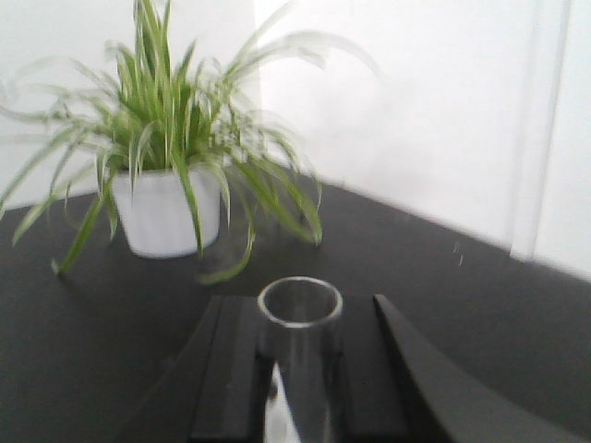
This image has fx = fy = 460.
Which is closest to the camera between point column 374, row 102 and point column 105, row 342?

Point column 105, row 342

Range to point column 70, row 428? Use millimetres.

381 mm

Please tell me the depth of point column 488, row 301 as seen from the camera. Use millimetres.

540 mm

Which is closer: point column 291, row 290, point column 449, row 293?

Point column 291, row 290

From this vantage point, how far off is point column 363, row 339? Use millimetres.

96 mm

What's the distance between point column 363, row 339 and point column 105, row 342? Use millimetres.

462 mm

